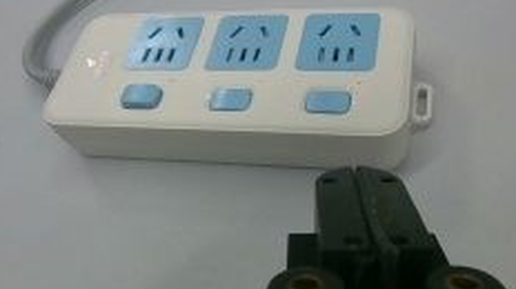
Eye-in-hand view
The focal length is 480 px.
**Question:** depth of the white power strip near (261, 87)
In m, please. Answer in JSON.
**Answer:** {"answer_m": 0.205}

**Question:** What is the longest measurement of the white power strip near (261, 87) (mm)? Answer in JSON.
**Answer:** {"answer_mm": 176}

